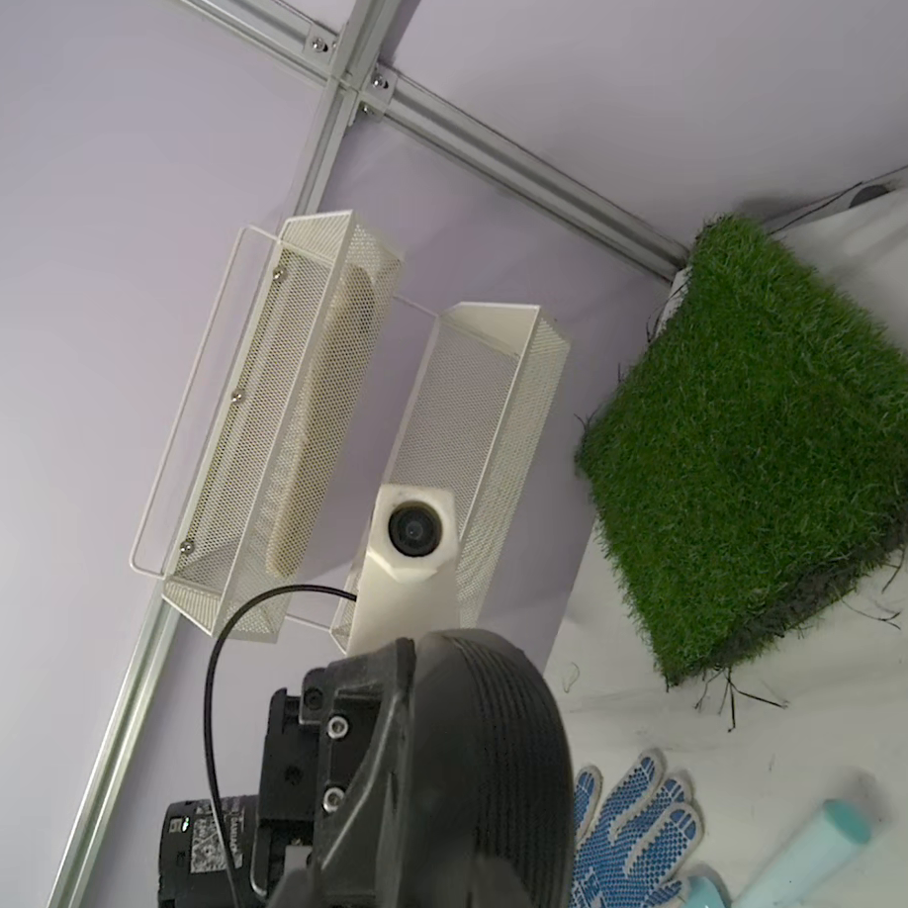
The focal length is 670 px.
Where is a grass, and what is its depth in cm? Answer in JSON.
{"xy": [778, 447], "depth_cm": 48.2}
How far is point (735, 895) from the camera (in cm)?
43.8
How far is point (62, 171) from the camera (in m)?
0.59
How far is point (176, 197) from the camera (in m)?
0.62
